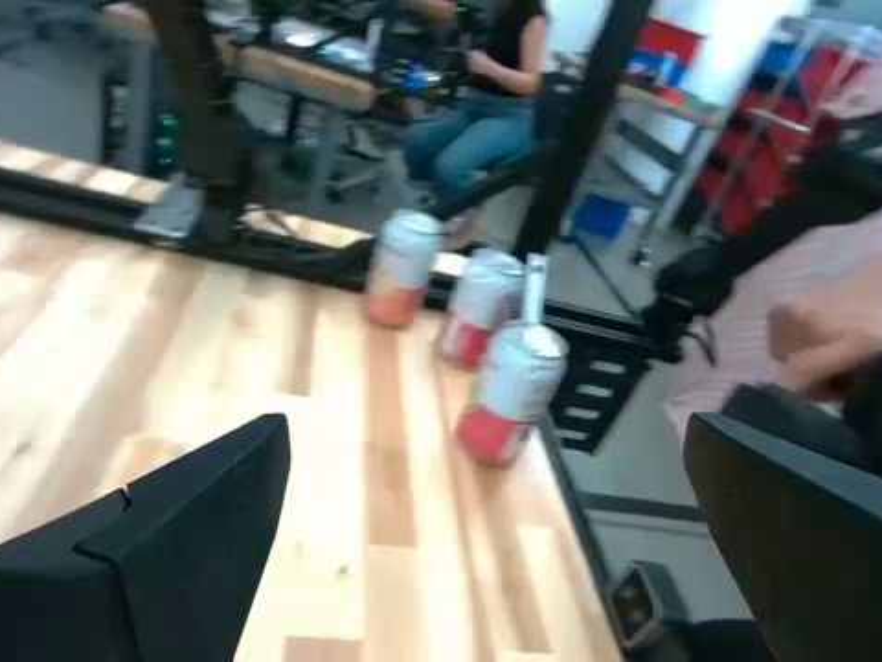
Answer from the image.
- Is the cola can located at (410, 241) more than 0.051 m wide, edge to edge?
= yes
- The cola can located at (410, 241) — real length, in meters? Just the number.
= 0.135
